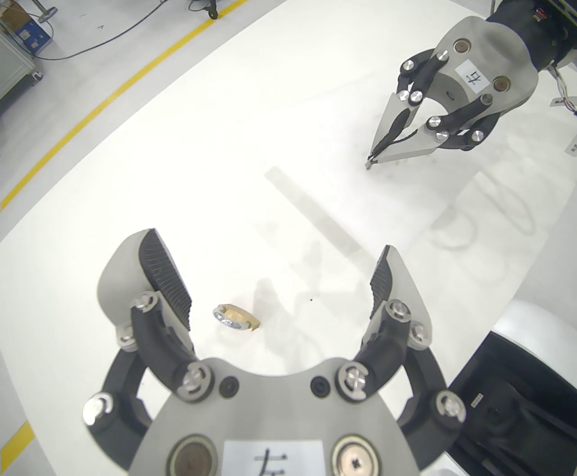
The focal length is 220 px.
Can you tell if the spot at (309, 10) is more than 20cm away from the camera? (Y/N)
Y

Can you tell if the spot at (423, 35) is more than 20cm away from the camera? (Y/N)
Y

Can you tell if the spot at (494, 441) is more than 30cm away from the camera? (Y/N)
Y

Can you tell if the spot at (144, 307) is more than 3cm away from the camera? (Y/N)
Y

